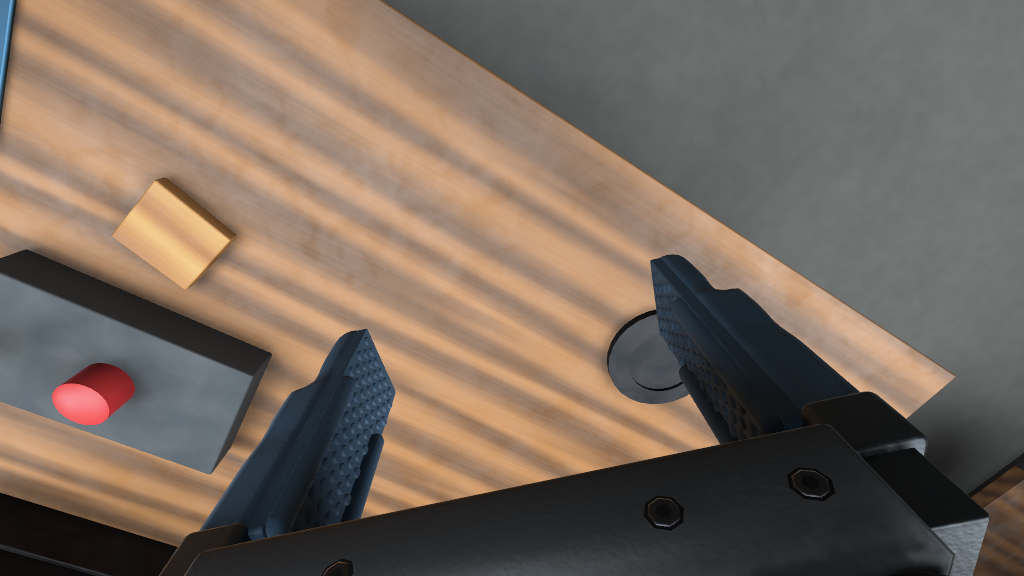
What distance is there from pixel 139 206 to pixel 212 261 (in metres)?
0.066

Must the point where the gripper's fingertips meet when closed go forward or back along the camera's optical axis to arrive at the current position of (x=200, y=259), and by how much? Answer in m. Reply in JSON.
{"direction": "forward", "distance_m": 0.236}

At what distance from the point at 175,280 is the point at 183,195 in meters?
0.077

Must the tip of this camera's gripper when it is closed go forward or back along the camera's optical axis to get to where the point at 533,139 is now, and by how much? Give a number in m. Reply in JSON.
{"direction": "forward", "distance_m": 0.216}

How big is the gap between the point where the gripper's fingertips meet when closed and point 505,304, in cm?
27.9

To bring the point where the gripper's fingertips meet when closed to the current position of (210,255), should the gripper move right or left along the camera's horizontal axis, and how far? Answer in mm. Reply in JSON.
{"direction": "left", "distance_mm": 261}

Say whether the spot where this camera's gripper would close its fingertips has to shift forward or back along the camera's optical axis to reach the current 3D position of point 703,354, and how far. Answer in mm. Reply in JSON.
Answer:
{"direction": "back", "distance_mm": 42}

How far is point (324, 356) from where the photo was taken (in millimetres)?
450

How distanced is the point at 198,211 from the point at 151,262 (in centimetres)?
6.6

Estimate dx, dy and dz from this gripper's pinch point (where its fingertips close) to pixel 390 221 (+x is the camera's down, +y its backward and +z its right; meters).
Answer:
(-0.073, -0.241, -0.108)

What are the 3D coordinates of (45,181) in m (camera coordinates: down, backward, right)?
(-0.088, -0.371, -0.386)

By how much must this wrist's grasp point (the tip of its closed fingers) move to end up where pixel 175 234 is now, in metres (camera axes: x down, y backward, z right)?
(-0.059, -0.226, -0.285)

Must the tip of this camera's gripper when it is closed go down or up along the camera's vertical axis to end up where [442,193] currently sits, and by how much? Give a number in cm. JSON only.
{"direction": "up", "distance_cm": 9.5}

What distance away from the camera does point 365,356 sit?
143 mm

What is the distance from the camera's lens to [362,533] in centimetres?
6.4

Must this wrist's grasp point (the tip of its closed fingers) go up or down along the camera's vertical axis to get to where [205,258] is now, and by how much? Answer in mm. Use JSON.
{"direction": "up", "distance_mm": 40}

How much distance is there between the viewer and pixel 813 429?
6.1cm

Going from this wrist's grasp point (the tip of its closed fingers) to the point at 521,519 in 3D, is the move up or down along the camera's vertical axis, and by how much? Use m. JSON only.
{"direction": "down", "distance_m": 0.017}

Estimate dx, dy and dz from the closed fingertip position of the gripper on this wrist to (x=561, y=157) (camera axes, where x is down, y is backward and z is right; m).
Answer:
(-0.124, -0.223, 0.040)

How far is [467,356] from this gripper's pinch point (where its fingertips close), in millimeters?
310
